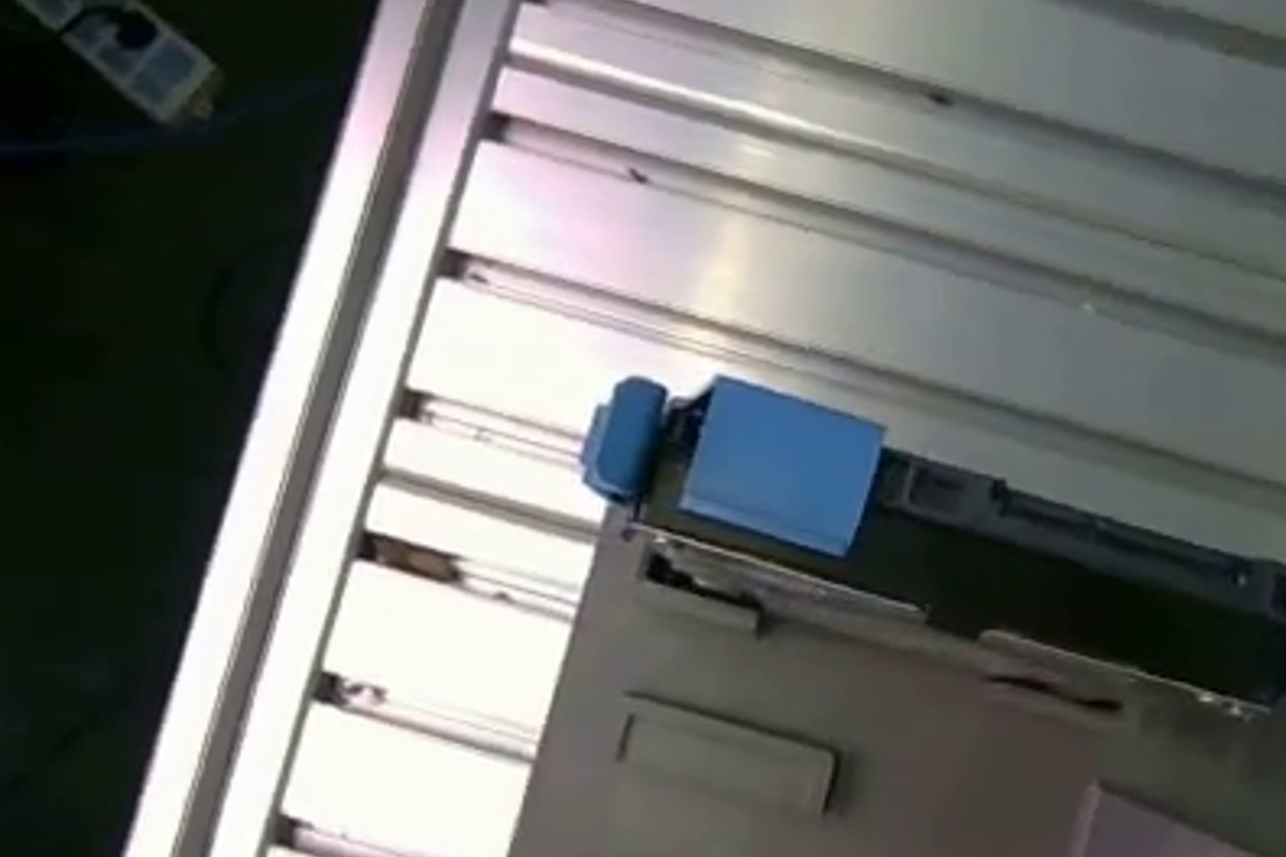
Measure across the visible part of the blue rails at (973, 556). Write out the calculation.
Actual size ≈ 2.4 cm
Edge pixels: (948, 632), (999, 481)
Size in the image = sqrt((999 - 948)^2 + (632 - 481)^2) = 159 px
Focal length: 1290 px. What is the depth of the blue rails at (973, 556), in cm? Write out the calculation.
Distance = focal length * actual size / size in the image = 1290 * 2.4 / 159 = 19.5 cm
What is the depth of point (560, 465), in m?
0.35
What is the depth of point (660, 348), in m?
0.35
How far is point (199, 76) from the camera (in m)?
1.16
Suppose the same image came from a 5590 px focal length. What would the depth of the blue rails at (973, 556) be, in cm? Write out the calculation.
Distance = focal length * actual size / size in the image = 5590 * 2.4 / 159 = 84.4 cm
